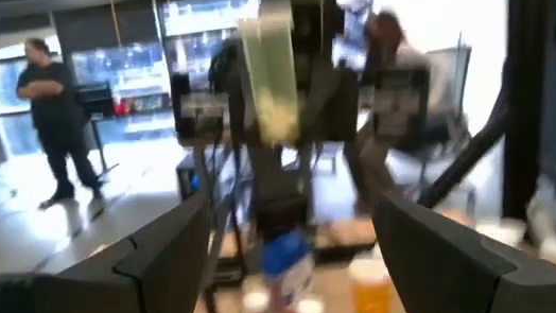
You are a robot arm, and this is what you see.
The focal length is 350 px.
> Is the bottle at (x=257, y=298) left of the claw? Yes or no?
Yes.
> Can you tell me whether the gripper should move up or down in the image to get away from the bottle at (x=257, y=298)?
Up.
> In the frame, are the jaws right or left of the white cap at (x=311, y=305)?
Left.
